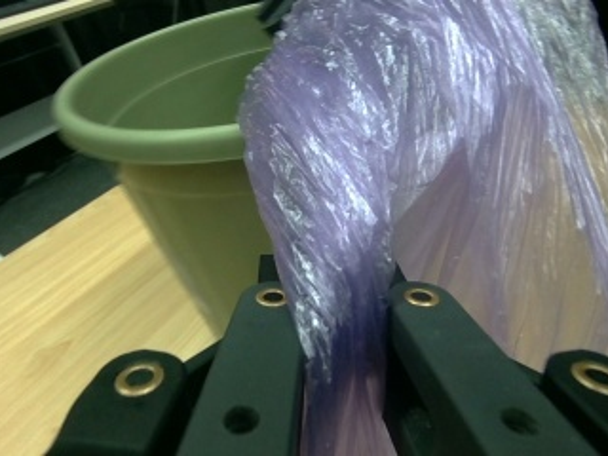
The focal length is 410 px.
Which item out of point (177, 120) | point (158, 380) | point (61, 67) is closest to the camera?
point (158, 380)

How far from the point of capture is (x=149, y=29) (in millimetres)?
2085

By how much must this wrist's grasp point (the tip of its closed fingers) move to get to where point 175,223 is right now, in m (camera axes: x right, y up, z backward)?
(-0.064, 0.004, -0.073)

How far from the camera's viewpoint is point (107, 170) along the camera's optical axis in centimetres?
199.0

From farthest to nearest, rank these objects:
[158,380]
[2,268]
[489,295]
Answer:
[2,268] > [489,295] > [158,380]

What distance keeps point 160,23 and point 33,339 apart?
6.642 feet

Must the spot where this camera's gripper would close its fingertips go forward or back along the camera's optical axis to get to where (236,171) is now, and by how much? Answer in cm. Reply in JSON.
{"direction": "forward", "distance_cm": 4.0}

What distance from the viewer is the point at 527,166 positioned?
126 mm

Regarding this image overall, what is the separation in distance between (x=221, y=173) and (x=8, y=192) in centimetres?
222.3

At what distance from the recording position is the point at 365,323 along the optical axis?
0.255ft

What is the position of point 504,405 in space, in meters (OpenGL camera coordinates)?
(0.025, -0.022, -0.053)

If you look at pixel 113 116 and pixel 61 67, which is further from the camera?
pixel 61 67

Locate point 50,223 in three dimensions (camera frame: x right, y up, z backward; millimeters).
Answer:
(-1066, 20, -1684)

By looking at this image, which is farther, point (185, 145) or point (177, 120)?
point (177, 120)

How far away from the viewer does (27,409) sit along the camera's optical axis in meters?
0.288

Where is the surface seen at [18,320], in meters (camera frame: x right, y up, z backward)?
(-0.258, -0.083, -0.360)

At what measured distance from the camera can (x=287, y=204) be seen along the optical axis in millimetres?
86

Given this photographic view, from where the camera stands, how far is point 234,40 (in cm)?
30.7

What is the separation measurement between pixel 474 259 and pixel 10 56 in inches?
84.67

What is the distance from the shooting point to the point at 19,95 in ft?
5.780

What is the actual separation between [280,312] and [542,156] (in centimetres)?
10.0

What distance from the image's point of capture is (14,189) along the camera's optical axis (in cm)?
191.3

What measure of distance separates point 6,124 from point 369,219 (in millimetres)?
2127

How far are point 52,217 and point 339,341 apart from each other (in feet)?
6.459

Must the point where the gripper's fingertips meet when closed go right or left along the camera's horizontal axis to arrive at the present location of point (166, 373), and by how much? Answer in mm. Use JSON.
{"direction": "left", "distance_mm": 26}

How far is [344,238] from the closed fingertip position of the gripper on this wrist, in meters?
0.029
